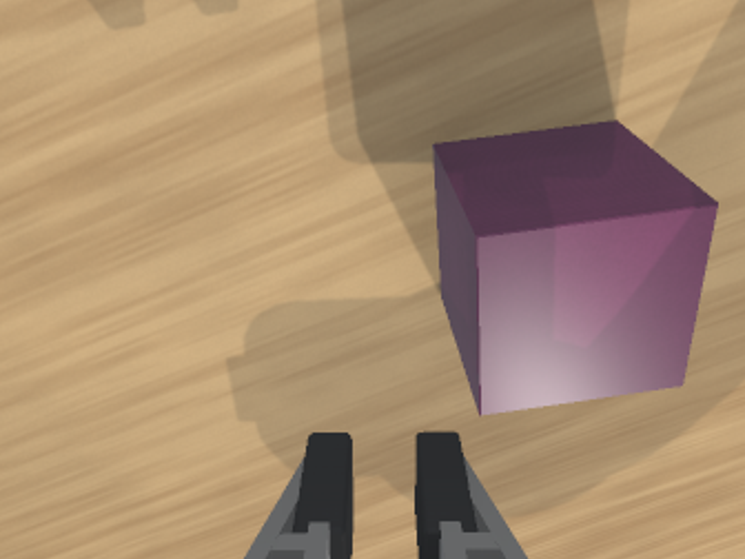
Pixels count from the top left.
### how far till the fingertips are even with the cube
1.8 cm.

### Lateral offset, tool tip to the cube?
3.4 cm right.

### Lateral offset, tool tip to the point at 437,375?
1.6 cm right.

